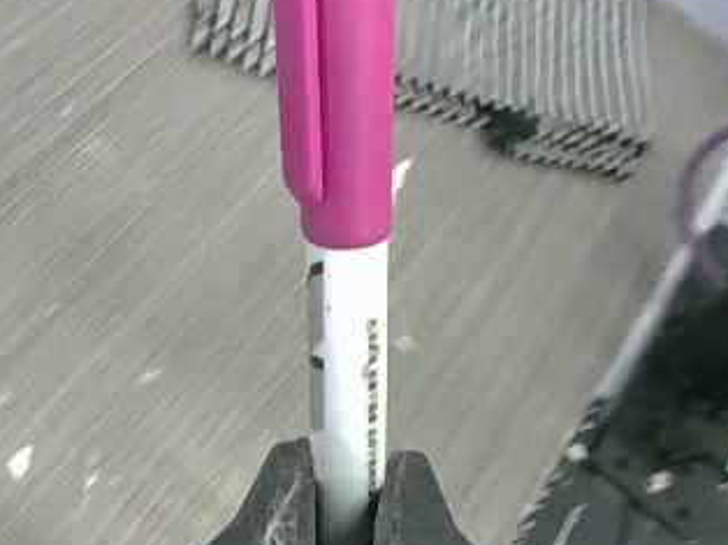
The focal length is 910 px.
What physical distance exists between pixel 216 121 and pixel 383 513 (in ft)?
1.23

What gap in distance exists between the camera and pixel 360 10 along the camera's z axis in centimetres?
9.6

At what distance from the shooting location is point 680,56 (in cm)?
62.6

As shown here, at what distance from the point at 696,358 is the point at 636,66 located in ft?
0.70

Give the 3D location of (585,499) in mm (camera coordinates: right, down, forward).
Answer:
(109, 112, 440)

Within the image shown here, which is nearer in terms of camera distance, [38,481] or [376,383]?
[376,383]

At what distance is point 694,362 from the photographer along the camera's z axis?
468mm

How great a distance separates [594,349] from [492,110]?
0.484 ft

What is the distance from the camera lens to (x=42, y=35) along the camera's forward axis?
44.8cm

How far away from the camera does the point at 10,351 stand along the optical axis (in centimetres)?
37.1

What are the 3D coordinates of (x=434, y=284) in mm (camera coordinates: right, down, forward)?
(36, 7, 467)

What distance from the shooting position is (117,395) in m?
0.38

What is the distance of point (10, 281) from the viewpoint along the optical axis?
38.5cm

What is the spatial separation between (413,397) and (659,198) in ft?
0.74

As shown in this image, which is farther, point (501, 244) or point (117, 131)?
point (501, 244)

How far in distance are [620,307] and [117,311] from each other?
273 millimetres

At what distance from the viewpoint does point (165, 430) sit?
1.249 feet

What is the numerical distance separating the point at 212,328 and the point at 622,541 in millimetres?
224

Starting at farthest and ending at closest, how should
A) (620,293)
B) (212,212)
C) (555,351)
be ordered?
(620,293) → (555,351) → (212,212)

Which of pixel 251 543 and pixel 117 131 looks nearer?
pixel 251 543

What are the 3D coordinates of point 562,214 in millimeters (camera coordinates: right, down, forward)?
(112, -32, 521)

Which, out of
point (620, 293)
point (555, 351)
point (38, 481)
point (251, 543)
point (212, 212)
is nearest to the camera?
point (251, 543)

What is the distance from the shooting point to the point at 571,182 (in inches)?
21.06
